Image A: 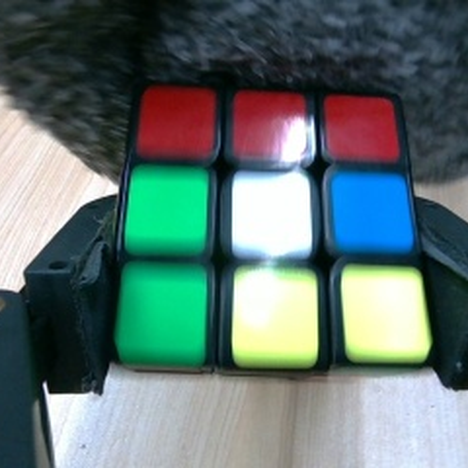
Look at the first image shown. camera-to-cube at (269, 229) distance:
3 inches.
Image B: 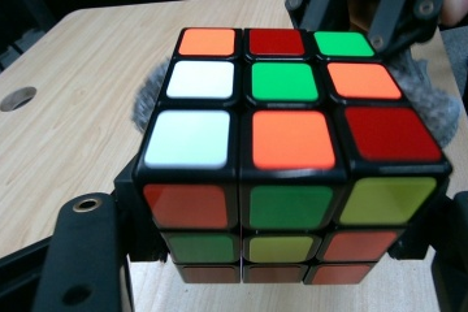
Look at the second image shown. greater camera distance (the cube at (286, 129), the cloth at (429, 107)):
The cloth.
